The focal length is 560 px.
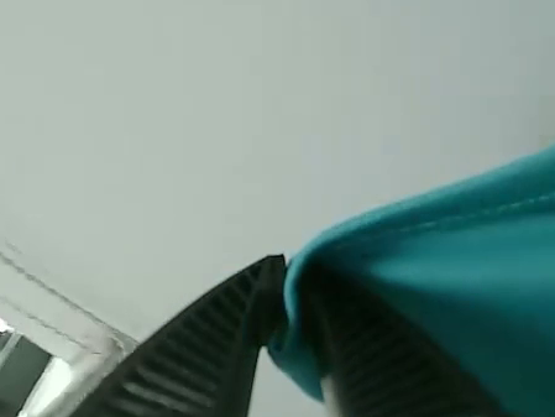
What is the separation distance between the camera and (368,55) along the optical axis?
0.41 meters

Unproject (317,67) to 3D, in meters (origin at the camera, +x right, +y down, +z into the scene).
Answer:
(0.030, -0.107, 0.416)

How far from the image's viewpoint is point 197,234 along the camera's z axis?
0.49 metres

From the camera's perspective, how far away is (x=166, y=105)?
44.1cm

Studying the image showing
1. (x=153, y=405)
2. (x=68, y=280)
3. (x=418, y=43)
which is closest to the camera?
(x=153, y=405)

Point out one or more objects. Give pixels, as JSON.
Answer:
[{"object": "teal shirt", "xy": [544, 285]}]

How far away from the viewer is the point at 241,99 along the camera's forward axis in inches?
17.06

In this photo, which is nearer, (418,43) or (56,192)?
(418,43)

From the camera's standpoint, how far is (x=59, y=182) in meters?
0.48

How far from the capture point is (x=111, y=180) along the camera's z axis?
477mm

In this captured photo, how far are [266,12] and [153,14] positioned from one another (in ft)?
0.27

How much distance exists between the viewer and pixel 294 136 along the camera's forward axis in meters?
0.44

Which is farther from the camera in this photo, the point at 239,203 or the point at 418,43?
the point at 239,203

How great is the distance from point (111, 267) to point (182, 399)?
45.1cm

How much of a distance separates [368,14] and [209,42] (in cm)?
12.0

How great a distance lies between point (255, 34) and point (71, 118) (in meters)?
0.16

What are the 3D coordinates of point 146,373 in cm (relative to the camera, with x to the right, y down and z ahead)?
(-2.1, 2.7, 9.5)

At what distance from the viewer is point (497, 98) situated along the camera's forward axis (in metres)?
0.41
